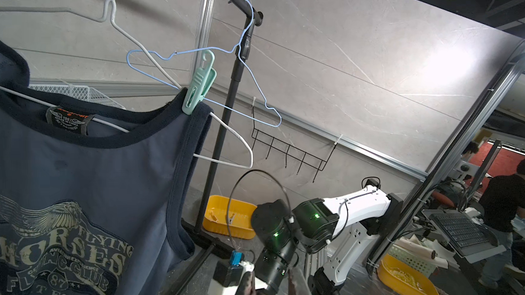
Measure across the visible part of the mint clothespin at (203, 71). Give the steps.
Physical span ≈ 6.8 cm
Edge pixels: (193, 110), (210, 50)
Span in the image = √((210 - 193)² + (110 - 50)²) = 62 px
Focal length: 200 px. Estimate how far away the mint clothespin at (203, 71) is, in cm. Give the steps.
Distance = focal length · physical span / span in the image = 200 · 6.8 / 62 = 21.9 cm
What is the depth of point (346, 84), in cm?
75.5
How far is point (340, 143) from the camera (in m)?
0.804
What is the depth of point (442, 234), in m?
0.715
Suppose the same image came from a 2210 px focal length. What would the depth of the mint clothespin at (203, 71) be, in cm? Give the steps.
Distance = focal length · physical span / span in the image = 2210 · 6.8 / 62 = 242.4 cm
